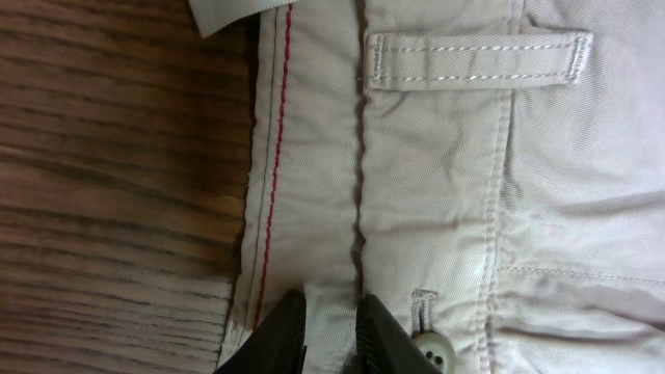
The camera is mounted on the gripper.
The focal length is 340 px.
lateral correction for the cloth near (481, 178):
right
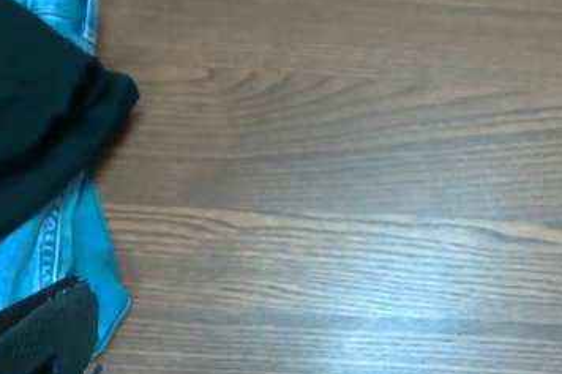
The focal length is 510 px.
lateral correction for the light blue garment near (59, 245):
left
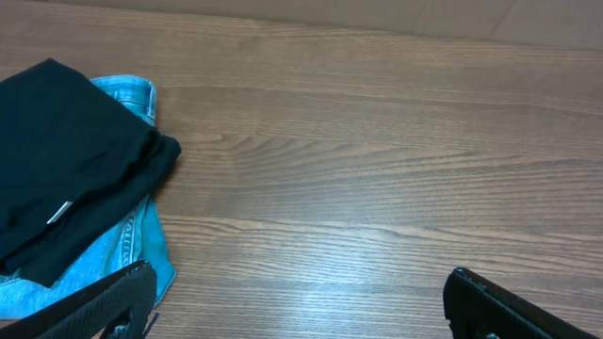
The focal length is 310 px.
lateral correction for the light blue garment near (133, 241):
left
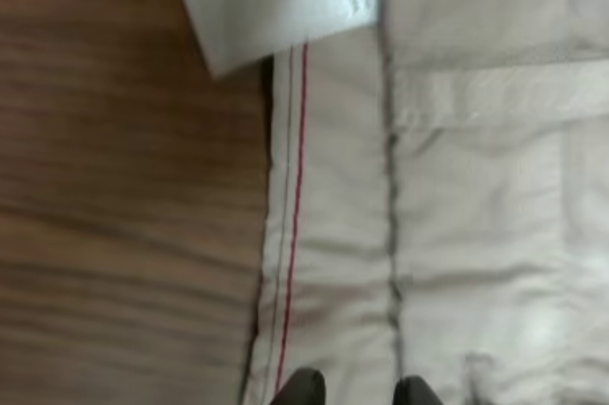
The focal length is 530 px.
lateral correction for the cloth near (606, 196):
right
